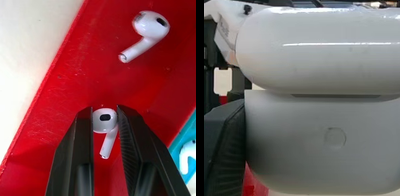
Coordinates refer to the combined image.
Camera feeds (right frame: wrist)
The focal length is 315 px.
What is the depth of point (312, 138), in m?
0.09
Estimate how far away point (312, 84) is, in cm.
7.9
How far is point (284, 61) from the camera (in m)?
0.07
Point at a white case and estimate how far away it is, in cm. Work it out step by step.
Pixel: (333, 103)
Edge pixels: (333, 97), (333, 194)
Size in the image = 194 - 97 = 97 px
Real size ≈ 2.7 cm
Distance from the camera = focal length · real size / size in the image = 315 · 2.7 / 97 = 8.8 cm
